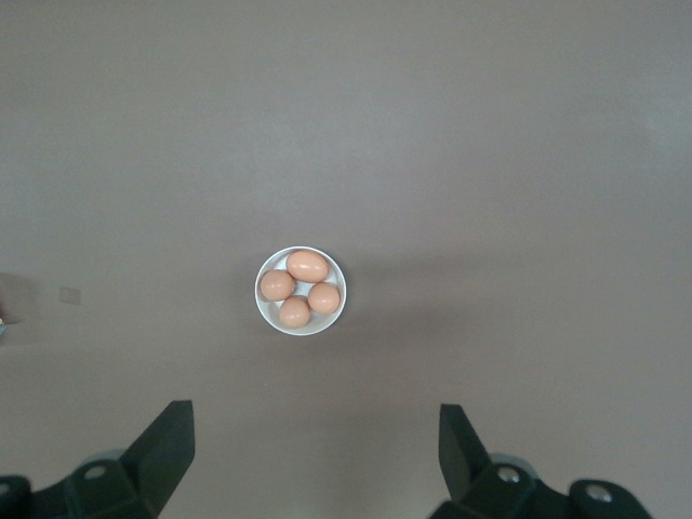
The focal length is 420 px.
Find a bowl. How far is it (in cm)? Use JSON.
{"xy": [318, 323], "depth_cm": 56.1}
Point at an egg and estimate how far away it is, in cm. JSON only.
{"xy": [306, 265], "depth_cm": 54.7}
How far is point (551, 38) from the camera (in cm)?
55.4
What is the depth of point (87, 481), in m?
0.103
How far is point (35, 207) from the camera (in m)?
0.569
